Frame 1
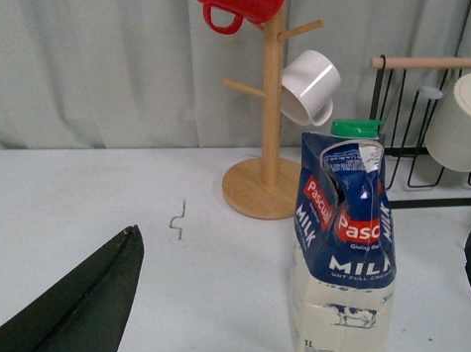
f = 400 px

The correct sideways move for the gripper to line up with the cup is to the right.
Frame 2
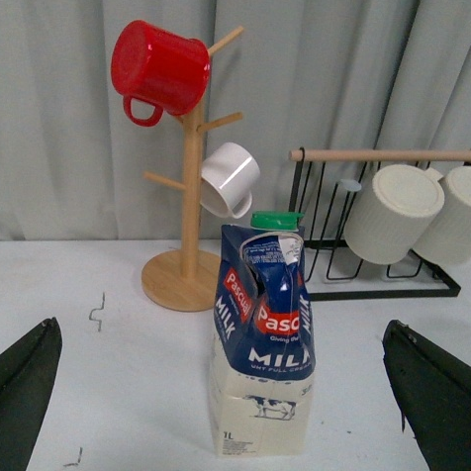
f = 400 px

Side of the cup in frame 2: left.
